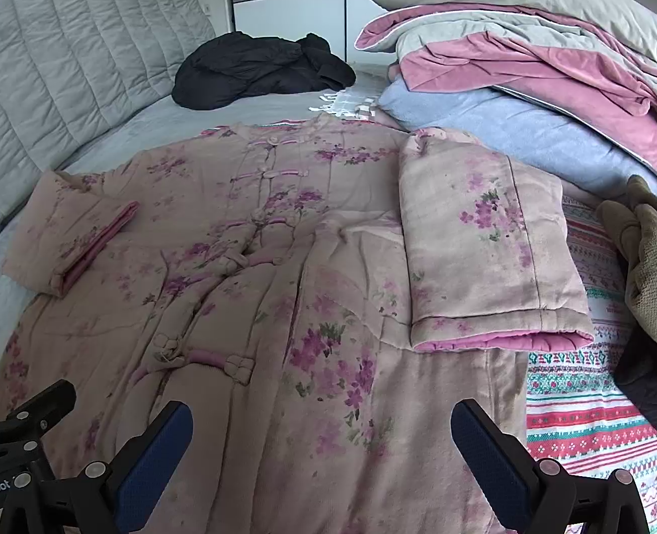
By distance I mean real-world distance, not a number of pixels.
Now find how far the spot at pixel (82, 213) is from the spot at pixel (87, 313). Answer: Approximately 0.183 m
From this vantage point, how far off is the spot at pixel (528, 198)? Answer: Approximately 0.225 m
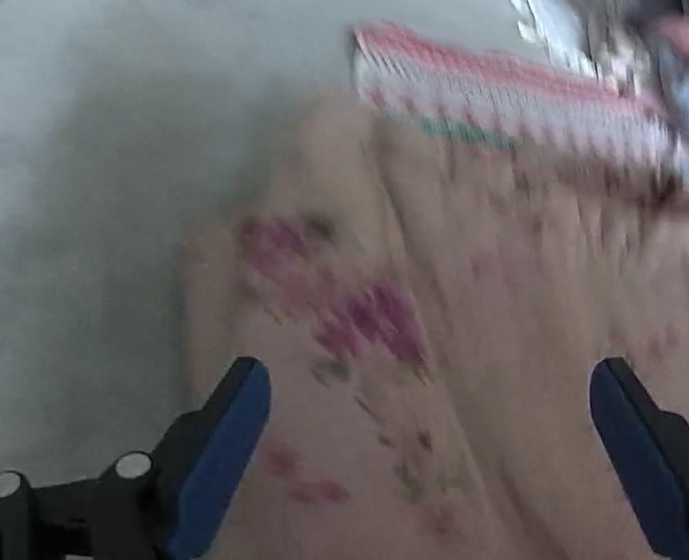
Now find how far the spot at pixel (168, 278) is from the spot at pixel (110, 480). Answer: Approximately 0.185 m
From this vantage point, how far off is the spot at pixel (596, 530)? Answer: Approximately 0.179 m
